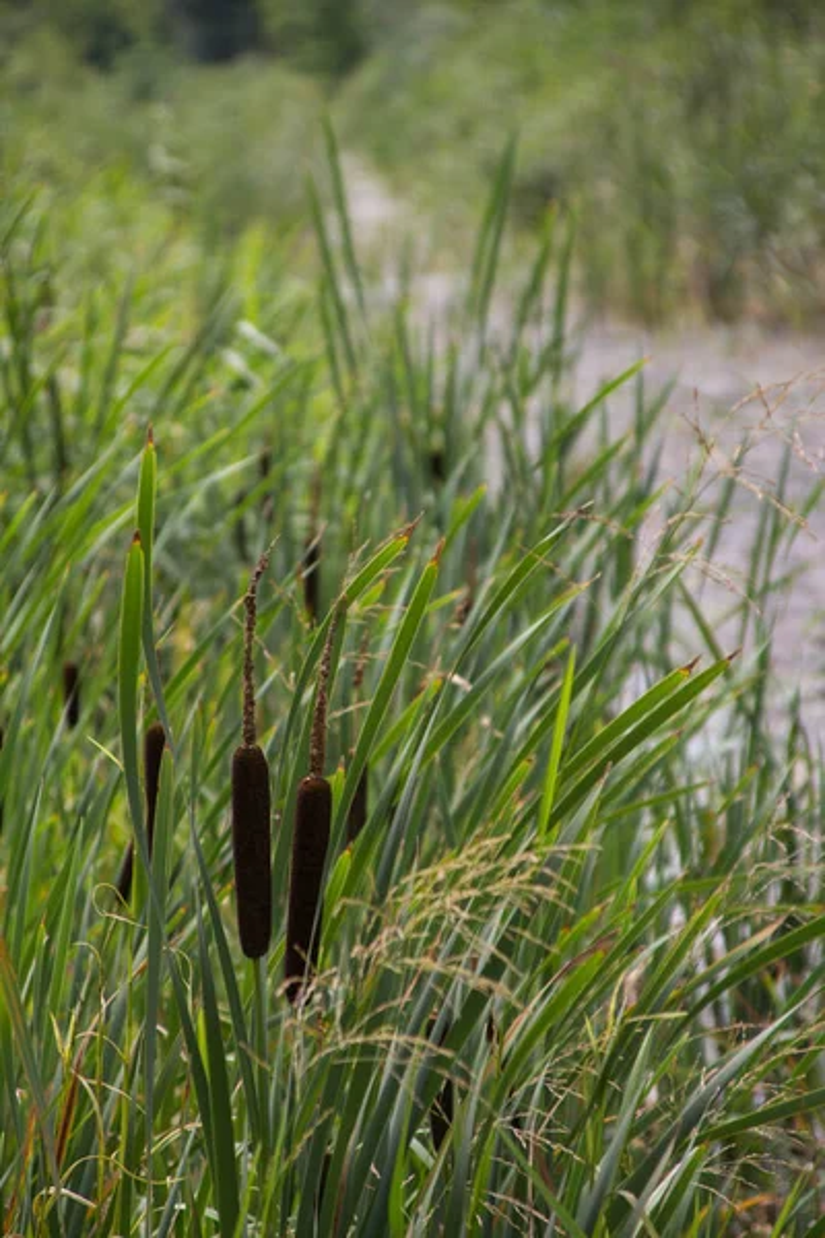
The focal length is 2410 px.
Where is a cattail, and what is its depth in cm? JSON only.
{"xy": [252, 805], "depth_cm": 161.0}
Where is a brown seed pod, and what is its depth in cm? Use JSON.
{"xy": [306, 882], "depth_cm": 166.1}
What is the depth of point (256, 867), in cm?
162.8
